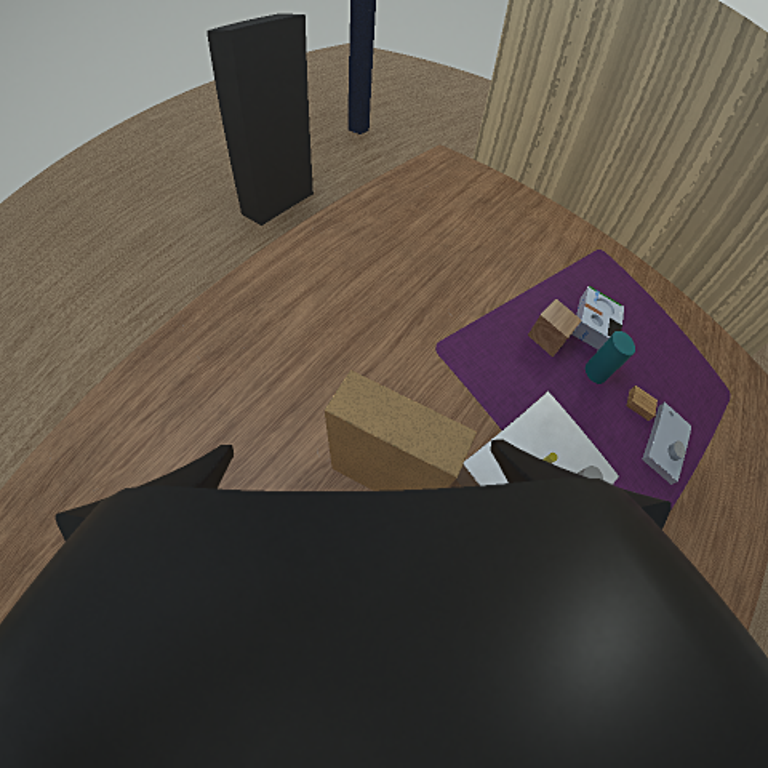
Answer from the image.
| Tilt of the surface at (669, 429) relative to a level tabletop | 0° |
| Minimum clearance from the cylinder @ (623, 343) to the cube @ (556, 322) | 0.042 meters |
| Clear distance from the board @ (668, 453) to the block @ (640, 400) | 0.010 meters |
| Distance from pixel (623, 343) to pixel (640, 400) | 0.096 meters |
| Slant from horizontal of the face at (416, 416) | 0° |
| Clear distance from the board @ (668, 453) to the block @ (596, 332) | 0.107 meters |
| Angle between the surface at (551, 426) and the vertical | 90° |
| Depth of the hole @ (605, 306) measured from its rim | 0.006 meters |
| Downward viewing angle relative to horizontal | 61° |
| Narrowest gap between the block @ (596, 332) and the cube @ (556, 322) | 0.015 meters |
